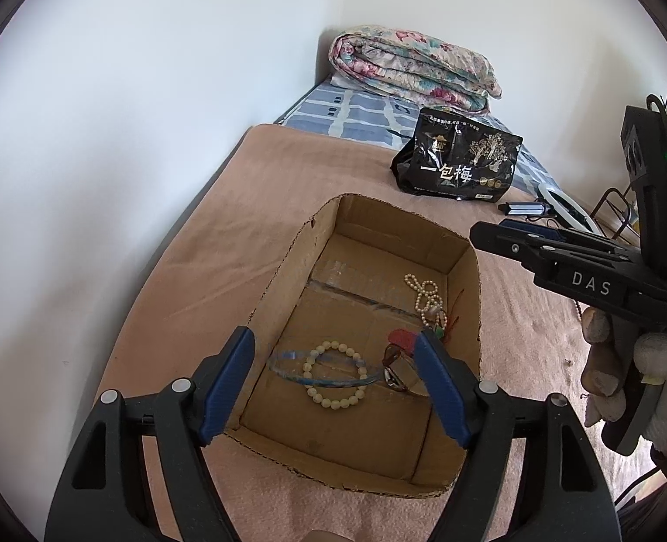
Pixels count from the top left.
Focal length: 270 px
Between the spot at pixel (x=497, y=92) and the spot at pixel (x=178, y=126), the one that comes first in depth is the spot at pixel (x=178, y=126).
The z-distance from the camera to the spot at pixel (x=448, y=358) is 9.1 cm.
Measured from the camera, the closer of the spot at pixel (x=307, y=181) and the spot at pixel (x=296, y=70) is the spot at pixel (x=307, y=181).
